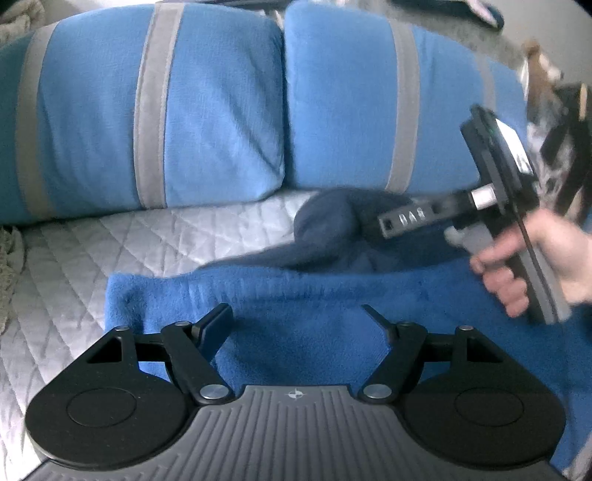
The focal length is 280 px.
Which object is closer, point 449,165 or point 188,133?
point 188,133

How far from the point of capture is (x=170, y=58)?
26.0 cm

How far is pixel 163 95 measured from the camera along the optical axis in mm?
274

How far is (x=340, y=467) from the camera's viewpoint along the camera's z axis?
1.47 inches

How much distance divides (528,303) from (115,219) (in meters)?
0.488

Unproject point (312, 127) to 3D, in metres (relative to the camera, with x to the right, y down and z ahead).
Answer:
(0.023, -0.171, 0.364)

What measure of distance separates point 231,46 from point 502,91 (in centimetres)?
51.8

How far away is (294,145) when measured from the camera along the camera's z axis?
1.240 ft

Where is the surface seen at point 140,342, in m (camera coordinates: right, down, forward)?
(-0.059, 0.036, 0.087)

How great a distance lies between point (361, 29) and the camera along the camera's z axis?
30.8 cm

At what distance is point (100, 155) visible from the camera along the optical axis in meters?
0.273

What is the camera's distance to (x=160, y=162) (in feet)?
1.015

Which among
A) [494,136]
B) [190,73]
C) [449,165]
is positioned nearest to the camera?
[494,136]

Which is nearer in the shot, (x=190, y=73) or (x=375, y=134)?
(x=190, y=73)

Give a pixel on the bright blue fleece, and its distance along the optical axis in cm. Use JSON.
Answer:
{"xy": [303, 296], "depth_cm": 17.3}

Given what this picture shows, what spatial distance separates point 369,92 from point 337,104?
0.055 m

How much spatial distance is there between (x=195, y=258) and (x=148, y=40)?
0.980ft

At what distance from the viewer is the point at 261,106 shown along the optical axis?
1.066 ft
